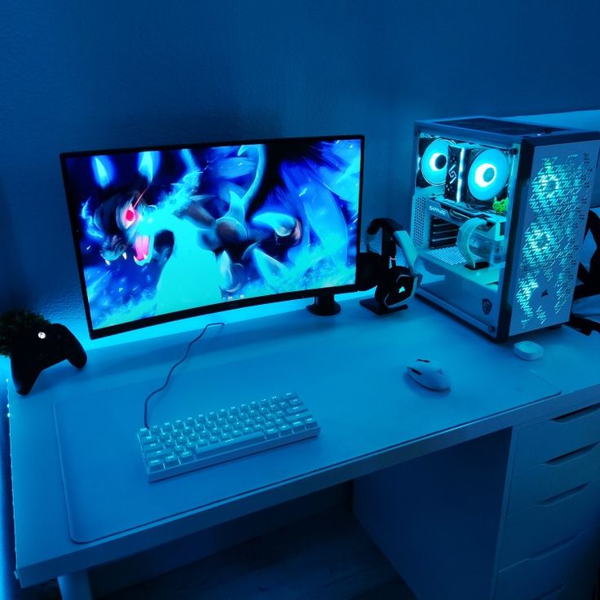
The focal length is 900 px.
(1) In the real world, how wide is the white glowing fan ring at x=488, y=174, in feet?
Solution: 0.3 ft
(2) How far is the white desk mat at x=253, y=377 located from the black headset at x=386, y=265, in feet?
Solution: 1.4 ft
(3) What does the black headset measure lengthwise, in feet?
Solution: 0.6 ft
